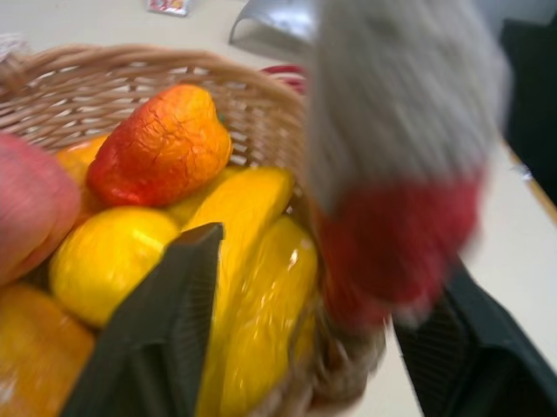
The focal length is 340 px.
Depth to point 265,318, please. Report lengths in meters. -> Roughly 0.129 m.
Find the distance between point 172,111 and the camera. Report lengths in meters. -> Roughly 0.154 m from the viewpoint.
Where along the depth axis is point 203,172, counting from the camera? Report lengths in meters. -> Roughly 0.164 m.
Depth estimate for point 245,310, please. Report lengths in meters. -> 0.128 m from the camera.
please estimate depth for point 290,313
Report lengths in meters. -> Maybe 0.132 m.
